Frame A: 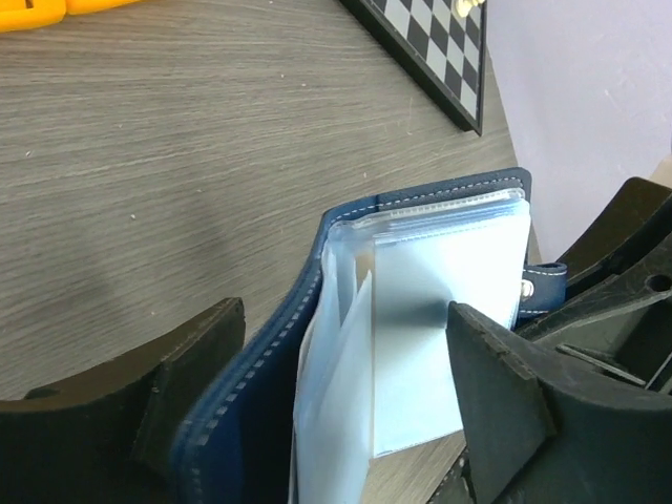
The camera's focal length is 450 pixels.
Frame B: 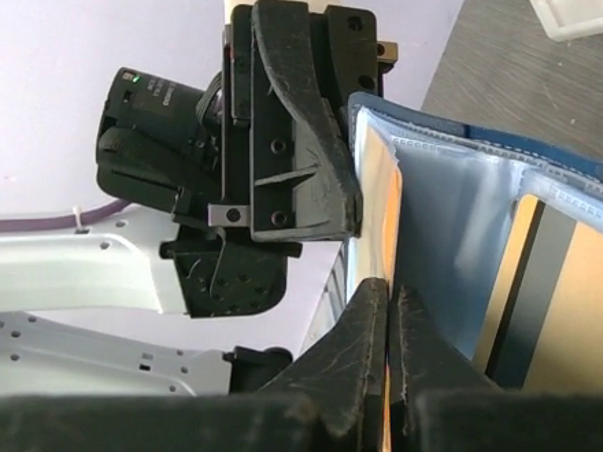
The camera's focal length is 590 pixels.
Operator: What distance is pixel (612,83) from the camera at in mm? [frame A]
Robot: 589 mm.
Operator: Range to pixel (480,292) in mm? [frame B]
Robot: 132 mm.
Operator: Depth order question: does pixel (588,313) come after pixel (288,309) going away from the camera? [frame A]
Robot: Yes.
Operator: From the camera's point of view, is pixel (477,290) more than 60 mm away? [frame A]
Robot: Yes.
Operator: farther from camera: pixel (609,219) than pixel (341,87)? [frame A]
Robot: No.
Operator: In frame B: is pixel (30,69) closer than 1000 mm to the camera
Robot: Yes.
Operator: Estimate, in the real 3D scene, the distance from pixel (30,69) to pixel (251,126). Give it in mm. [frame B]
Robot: 523 mm.
